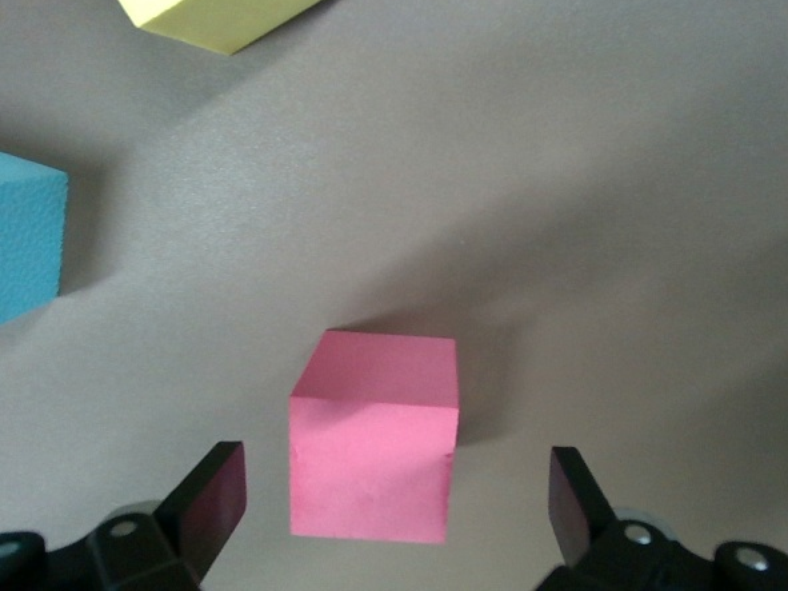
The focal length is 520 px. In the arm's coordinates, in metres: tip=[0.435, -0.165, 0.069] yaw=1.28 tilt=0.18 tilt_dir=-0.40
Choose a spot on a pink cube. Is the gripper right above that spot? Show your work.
Pink cube: at (375, 398)
Where the gripper would land: (402, 438)
Offset right in the picture ≈ -0.009 m
Offset up in the picture ≈ 0.014 m
Picture right, in the arm's axes = (cos(yaw), sin(yaw)) = (cos(1.28), sin(1.28)) = (0.287, 0.958)
Picture up, in the arm's axes = (-sin(yaw), cos(yaw)) = (-0.958, 0.287)
Move = offset right × picture right + offset up × picture up = -0.009 × (0.287, 0.958) + 0.014 × (-0.958, 0.287) = (-0.016, -0.005) m
Target = tip + move = (0.435, -0.165) + (-0.016, -0.005) = (0.419, -0.170) m
Distance to move = √((-0.016)² + (-0.005)²) = 0.017 m
Lined up (within 0.02 m)? 0.017 < 0.02, so yes
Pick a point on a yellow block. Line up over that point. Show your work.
Yellow block: at (215, 0)
Where the gripper would land: (402, 438)
Offset right in the picture ≈ -0.050 m
Offset up in the picture ≈ 0.143 m
Picture right, in the arm's axes = (cos(yaw), sin(yaw)) = (cos(1.28), sin(1.28)) = (0.287, 0.958)
Picture up, in the arm's axes = (-sin(yaw), cos(yaw)) = (-0.958, 0.287)
Move = offset right × picture right + offset up × picture up = -0.050 × (0.287, 0.958) + 0.143 × (-0.958, 0.287) = (-0.151, -0.007) m
Target = tip + move = (0.435, -0.165) + (-0.151, -0.007) = (0.284, -0.172) m
Distance to move = √((-0.151)² + (-0.007)²) = 0.151 m
Lined up to begin with (within 0.02 m)? 0.151 ≥ 0.02, so no
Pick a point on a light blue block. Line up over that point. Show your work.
Light blue block: at (34, 190)
Where the gripper would land: (402, 438)
Offset right in the picture ≈ -0.144 m
Offset up in the picture ≈ 0.085 m
Picture right, in the arm's axes = (cos(yaw), sin(yaw)) = (cos(1.28), sin(1.28)) = (0.287, 0.958)
Picture up, in the arm's axes = (-sin(yaw), cos(yaw)) = (-0.958, 0.287)
Move = offset right × picture right + offset up × picture up = -0.144 × (0.287, 0.958) + 0.085 × (-0.958, 0.287) = (-0.123, -0.114) m
Target = tip + move = (0.435, -0.165) + (-0.123, -0.114) = (0.312, -0.279) m
Distance to move = √((-0.123)² + (-0.114)²) = 0.168 m
Lined up to begin with (within 0.02 m)? 0.168 ≥ 0.02, so no
